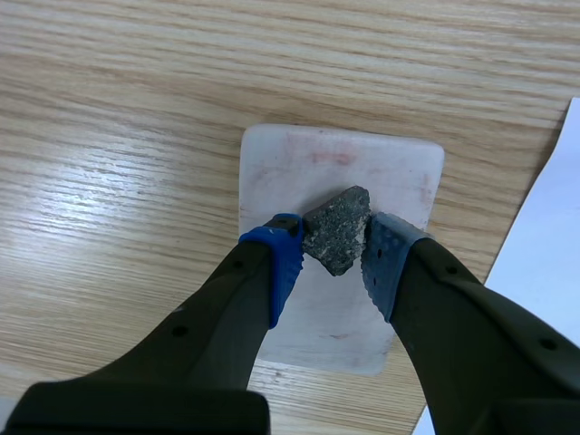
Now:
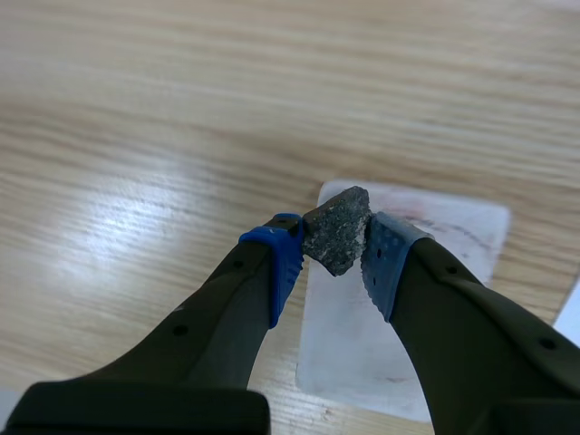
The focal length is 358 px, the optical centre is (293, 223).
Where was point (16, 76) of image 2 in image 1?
out of view
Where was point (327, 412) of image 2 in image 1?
[277, 375]
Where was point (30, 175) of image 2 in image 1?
out of view
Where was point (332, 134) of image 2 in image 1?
[251, 72]
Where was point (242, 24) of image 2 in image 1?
out of view
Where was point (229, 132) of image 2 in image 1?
[137, 75]
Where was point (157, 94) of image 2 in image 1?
[46, 31]
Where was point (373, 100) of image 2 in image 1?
[293, 29]
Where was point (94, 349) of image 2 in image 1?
[25, 330]
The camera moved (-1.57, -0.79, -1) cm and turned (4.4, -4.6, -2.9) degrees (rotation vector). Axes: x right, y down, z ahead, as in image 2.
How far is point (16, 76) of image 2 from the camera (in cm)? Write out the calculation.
Same point in image 1: out of view, so can't triangulate
Estimated depth ≈ 14.6 cm
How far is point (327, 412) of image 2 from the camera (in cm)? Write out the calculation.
Same point in image 1: (277, 375)
Lens distortion: small
Corrected for the turn = (277, 375) rotated by (-4.4, 4.6, 2.9) degrees = (297, 408)
Disparity in x = 297 − 327 = -30 px
Pixels from centre = 297 − 293 = 4 px
Depth = (focal length × move right − pixels from centre × move ahead) / disparity = (358 × (-1.57) − 4 × (-1)) / (-30) = (-562.06 − (-4)) / (-30) = -558.06 / (-30) = 18.6 cm
